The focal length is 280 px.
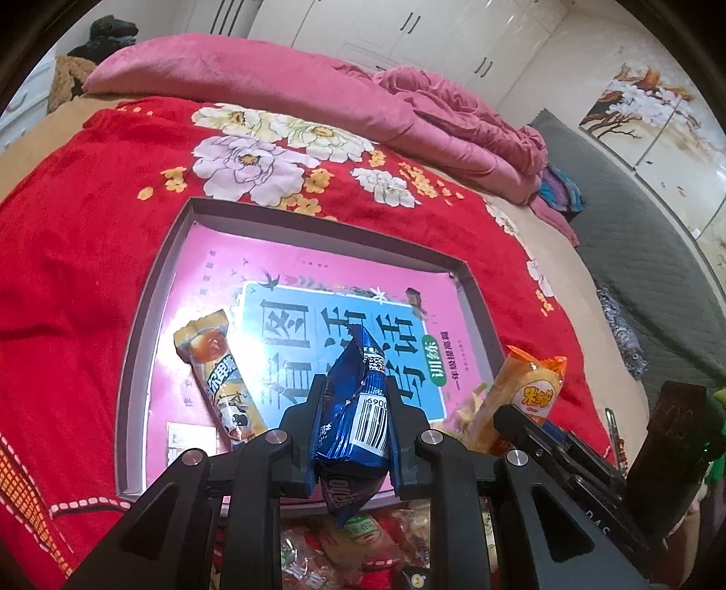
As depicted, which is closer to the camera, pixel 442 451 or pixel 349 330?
pixel 442 451

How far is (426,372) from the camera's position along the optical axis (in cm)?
23.9

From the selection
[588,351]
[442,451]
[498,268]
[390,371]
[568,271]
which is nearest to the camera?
[442,451]

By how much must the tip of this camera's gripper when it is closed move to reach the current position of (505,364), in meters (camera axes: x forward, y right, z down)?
(0.032, 0.097, 0.000)

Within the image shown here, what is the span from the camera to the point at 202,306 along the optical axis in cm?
18.3

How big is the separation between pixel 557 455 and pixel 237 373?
0.191 metres

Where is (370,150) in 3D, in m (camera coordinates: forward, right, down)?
(0.415, 0.021, -0.268)

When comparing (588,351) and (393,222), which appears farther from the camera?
(588,351)

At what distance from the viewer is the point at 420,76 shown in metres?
0.675

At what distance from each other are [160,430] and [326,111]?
1.831 feet

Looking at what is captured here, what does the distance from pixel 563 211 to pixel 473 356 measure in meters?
1.448

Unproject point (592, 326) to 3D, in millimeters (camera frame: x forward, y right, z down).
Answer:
(588, 668, 43)

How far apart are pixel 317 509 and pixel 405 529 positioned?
65 millimetres

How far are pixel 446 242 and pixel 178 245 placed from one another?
0.319m

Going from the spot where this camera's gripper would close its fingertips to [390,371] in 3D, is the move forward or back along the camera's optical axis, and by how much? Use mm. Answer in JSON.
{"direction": "forward", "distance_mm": 93}

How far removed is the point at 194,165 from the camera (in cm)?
24.5

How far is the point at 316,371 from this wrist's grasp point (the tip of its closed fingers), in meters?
0.073

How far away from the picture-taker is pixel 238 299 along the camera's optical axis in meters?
0.201

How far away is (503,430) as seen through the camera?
145 millimetres

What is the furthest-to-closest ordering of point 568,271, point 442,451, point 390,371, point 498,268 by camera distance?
point 568,271, point 498,268, point 390,371, point 442,451

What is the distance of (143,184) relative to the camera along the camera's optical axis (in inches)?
8.14

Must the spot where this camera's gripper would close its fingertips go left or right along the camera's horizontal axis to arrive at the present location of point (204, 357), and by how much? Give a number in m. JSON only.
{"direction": "left", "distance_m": 0.088}

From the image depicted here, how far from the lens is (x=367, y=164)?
0.402 m

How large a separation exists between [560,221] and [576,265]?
0.411m

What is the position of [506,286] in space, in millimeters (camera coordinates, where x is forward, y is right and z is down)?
(373, 220, -37)

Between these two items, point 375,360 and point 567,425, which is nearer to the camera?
point 375,360

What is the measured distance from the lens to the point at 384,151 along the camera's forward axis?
446mm
